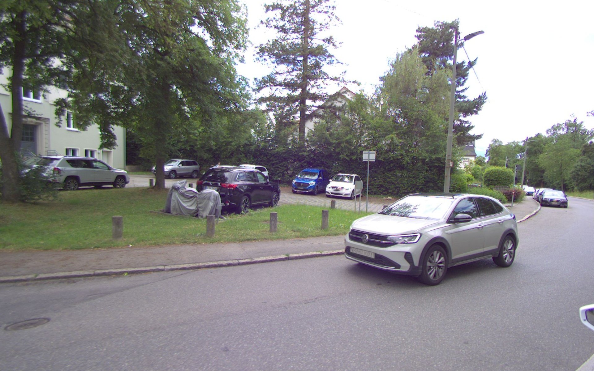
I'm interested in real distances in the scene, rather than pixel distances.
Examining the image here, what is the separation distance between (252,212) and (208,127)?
5.23 meters

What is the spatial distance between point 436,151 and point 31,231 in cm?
2145

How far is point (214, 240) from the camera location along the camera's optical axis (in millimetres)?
7297

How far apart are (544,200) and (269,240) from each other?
95.4 ft

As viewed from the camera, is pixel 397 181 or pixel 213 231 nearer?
pixel 213 231

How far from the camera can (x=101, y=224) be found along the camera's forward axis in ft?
25.8

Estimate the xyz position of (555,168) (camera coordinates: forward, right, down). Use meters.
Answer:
(75.47, 63.50, -4.65)

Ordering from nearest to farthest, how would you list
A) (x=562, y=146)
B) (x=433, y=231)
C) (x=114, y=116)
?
(x=433, y=231) < (x=114, y=116) < (x=562, y=146)

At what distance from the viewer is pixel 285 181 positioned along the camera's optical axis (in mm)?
26349

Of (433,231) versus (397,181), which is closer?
(433,231)

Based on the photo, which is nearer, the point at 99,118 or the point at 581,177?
the point at 99,118

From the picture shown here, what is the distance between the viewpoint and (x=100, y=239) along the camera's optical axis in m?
6.58

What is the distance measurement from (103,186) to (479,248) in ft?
58.9

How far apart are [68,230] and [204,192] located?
3.71 m

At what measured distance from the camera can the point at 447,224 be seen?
535 centimetres

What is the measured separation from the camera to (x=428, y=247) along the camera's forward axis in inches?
199

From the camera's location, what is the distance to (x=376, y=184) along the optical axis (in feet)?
77.3

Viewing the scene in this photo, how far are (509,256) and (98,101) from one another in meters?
16.2

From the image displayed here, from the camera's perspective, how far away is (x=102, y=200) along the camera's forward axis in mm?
11480

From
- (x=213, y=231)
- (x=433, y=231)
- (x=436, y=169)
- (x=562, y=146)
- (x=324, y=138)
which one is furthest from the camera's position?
(x=562, y=146)

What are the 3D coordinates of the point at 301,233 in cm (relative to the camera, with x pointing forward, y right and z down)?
(834, 6, 120)

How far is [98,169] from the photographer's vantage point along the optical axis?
1555cm

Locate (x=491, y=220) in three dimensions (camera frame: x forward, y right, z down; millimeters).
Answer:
(6114, 3849, 638)
